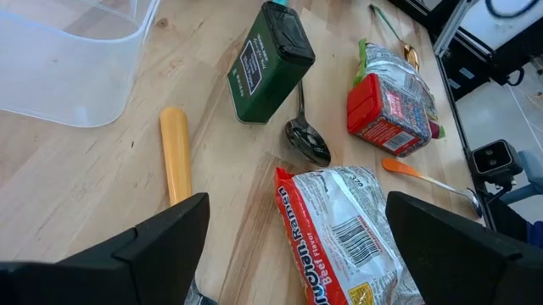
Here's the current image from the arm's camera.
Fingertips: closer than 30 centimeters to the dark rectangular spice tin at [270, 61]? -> yes
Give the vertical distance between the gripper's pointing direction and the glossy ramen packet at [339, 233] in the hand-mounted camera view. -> 5.9 centimeters down
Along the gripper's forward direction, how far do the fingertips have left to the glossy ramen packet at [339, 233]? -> 6.1 centimeters
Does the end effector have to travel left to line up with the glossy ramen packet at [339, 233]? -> no
